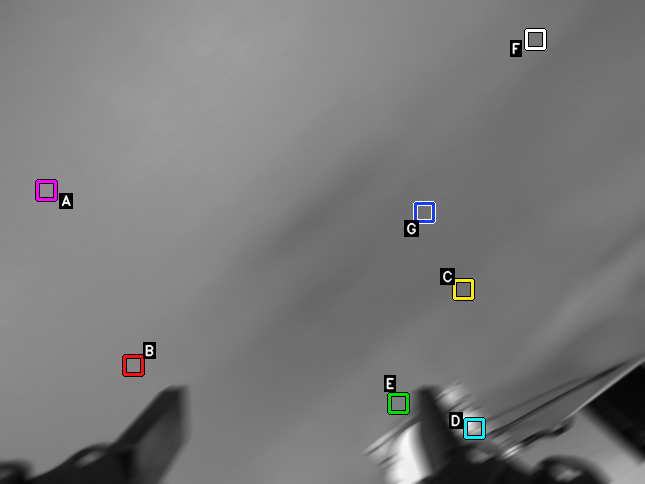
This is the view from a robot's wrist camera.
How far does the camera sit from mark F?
0.524 m
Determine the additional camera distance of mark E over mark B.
0.108 m
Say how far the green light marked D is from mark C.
0.262 m
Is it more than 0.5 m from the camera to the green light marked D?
yes
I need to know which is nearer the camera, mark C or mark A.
mark A
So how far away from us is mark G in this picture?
0.571 m
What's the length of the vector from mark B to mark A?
0.265 m
